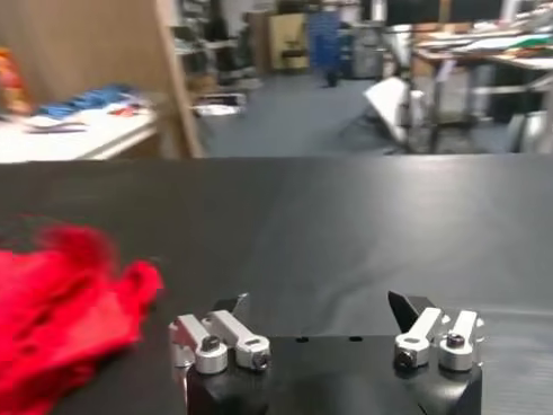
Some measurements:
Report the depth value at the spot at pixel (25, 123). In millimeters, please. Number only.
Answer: 1187
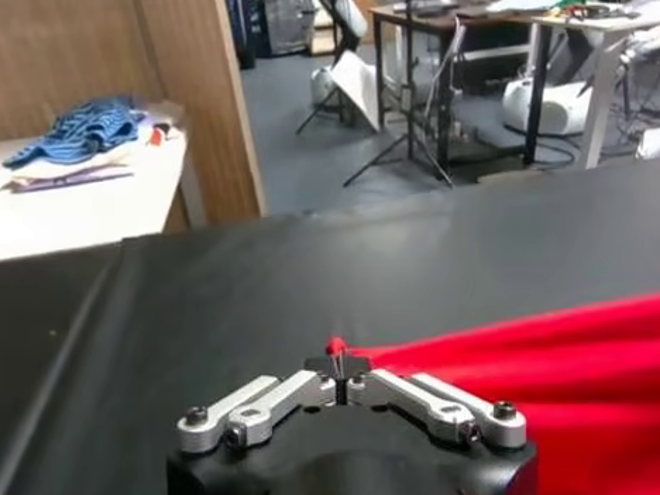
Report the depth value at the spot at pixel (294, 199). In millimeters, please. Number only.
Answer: 2454
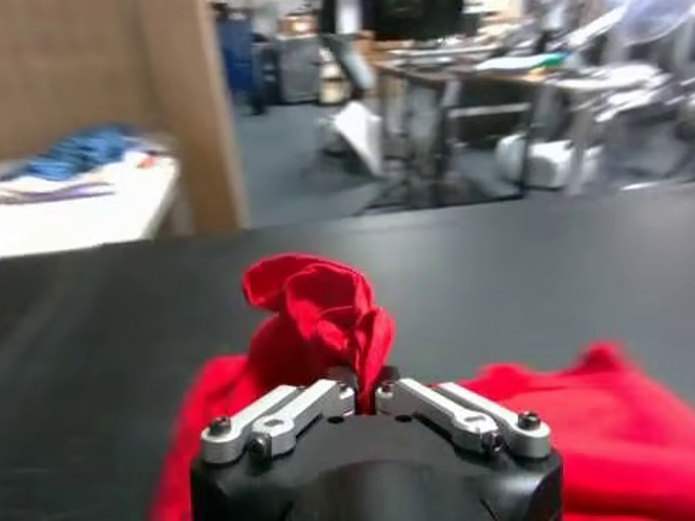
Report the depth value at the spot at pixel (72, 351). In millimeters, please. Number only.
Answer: 418
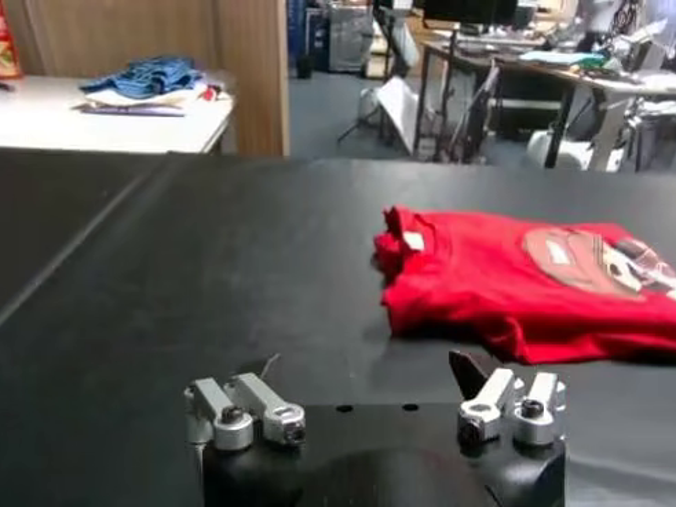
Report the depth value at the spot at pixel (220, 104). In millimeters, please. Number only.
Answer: 1042
